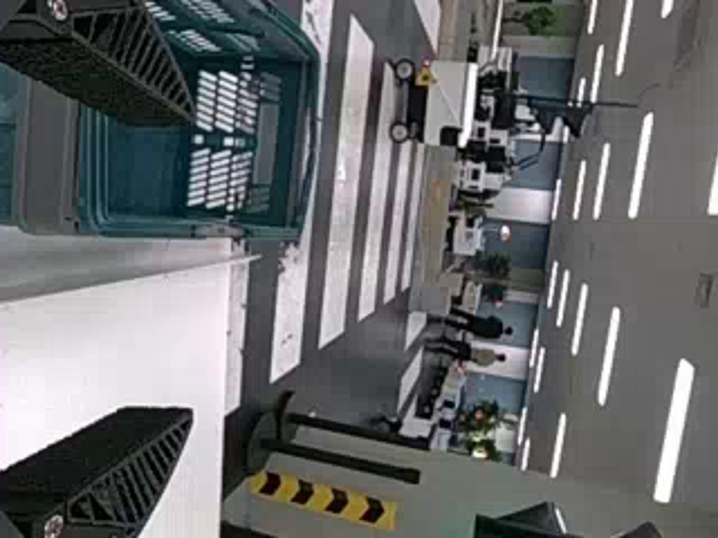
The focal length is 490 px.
**Question:** Please report how much more distance separates the camera from the spot at pixel (546, 214) than from the spot at pixel (393, 88).
**Answer:** 9.07 m

**Question:** Less than 4 m from the camera: is that where the spot at pixel (306, 247) is? Answer yes or no.
**Answer:** Yes

**Question:** what depth is the spot at pixel (649, 48) at
**Answer:** 6.17 m

**Question:** Which is further into the scene, the spot at pixel (324, 353) or the spot at pixel (238, 460)?
**Answer:** The spot at pixel (324, 353)

**Question:** The spot at pixel (241, 276) — depth?
**Answer:** 2.24 m

**Question:** What distance separates the spot at pixel (546, 214) from the spot at pixel (238, 460)?
**Answer:** 12.70 m

